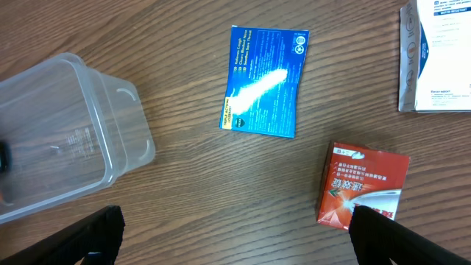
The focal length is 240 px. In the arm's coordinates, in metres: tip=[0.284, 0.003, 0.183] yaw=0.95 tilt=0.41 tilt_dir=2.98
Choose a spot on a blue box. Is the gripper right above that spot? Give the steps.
Blue box: pixel (267, 56)
Going straight down, the gripper lands at: (264, 151)
Gap right in the picture ≈ 0.003 m
Gap up in the picture ≈ 0.104 m
Picture right, in the arm's axes = (cos(yaw), sin(yaw)) = (cos(0.95), sin(0.95)) = (0.582, 0.813)
Picture up, in the arm's axes = (-sin(yaw), cos(yaw)) = (-0.813, 0.582)
Move = gap right × picture right + gap up × picture up = 0.003 × (0.582, 0.813) + 0.104 × (-0.813, 0.582) = (-0.083, 0.063) m
New position = tip + move = (0.284, 0.003) + (-0.083, 0.063) = (0.201, 0.066) m
Distance to move = √((-0.083)² + 0.063²) = 0.104 m
Lined up (within 0.02 m)? 0.104 ≥ 0.02, so no
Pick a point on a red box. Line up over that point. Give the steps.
Red box: pixel (365, 171)
Going straight down, the gripper lands at: (264, 151)
Gap right in the picture ≈ 0.101 m
Gap up in the picture ≈ -0.012 m
Picture right, in the arm's axes = (cos(yaw), sin(yaw)) = (cos(0.95), sin(0.95)) = (0.582, 0.813)
Picture up, in the arm's axes = (-sin(yaw), cos(yaw)) = (-0.813, 0.582)
Move = gap right × picture right + gap up × picture up = 0.101 × (0.582, 0.813) + (-0.012) × (-0.813, 0.582) = (0.069, 0.075) m
New position = tip + move = (0.284, 0.003) + (0.069, 0.075) = (0.353, 0.078) m
Distance to move = √(0.069² + 0.075²) = 0.102 m
Already lined up (within 0.02 m)? 0.102 ≥ 0.02, so no
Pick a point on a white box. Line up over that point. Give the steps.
White box: pixel (436, 20)
Going straight down, the gripper lands at: (264, 151)
Gap right in the picture ≈ 0.153 m
Gap up in the picture ≈ 0.129 m
Picture right, in the arm's axes = (cos(yaw), sin(yaw)) = (cos(0.95), sin(0.95)) = (0.582, 0.813)
Picture up, in the arm's axes = (-sin(yaw), cos(yaw)) = (-0.813, 0.582)
Move = gap right × picture right + gap up × picture up = 0.153 × (0.582, 0.813) + 0.129 × (-0.813, 0.582) = (-0.016, 0.199) m
New position = tip + move = (0.284, 0.003) + (-0.016, 0.199) = (0.268, 0.202) m
Distance to move = √((-0.016)² + 0.199²) = 0.200 m
Already lined up (within 0.02 m)? 0.200 ≥ 0.02, so no
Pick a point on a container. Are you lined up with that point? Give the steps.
Container: pixel (76, 138)
Going straight down, the gripper lands at: (264, 151)
Gap right in the picture ≈ -0.269 m
Gap up in the picture ≈ 0.008 m
Picture right, in the arm's axes = (cos(yaw), sin(yaw)) = (cos(0.95), sin(0.95)) = (0.582, 0.813)
Picture up, in the arm's axes = (-sin(yaw), cos(yaw)) = (-0.813, 0.582)
Move = gap right × picture right + gap up × picture up = -0.269 × (0.582, 0.813) + 0.008 × (-0.813, 0.582) = (-0.163, -0.214) m
New position = tip + move = (0.284, 0.003) + (-0.163, -0.214) = (0.121, -0.211) m
Distance to move = √((-0.163)² + (-0.214)²) = 0.269 m
Lined up (within 0.02 m)? 0.269 ≥ 0.02, so no
